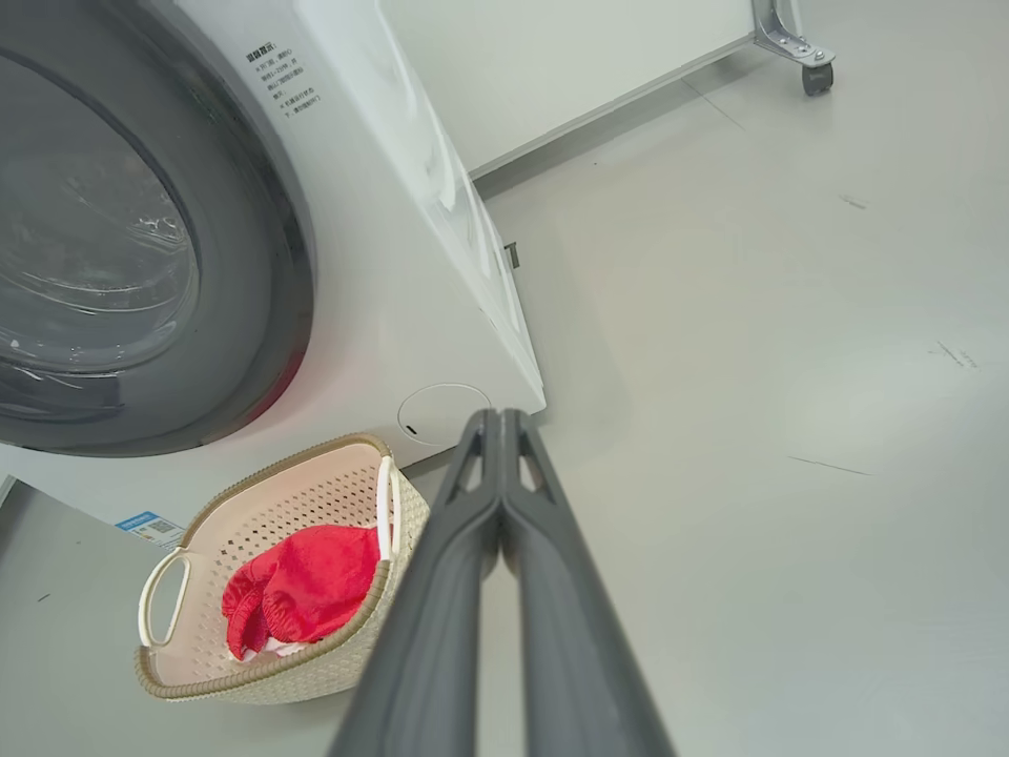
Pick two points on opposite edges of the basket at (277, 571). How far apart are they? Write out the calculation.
Actual size ≈ 25.2 cm
Opposite edges: (224, 698), (332, 441)
Size in the image = √((332 − 224)² + (698 − 441)²) = 279 px
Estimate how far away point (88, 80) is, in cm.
29.5
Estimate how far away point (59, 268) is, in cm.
44.6
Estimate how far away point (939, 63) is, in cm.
70.8
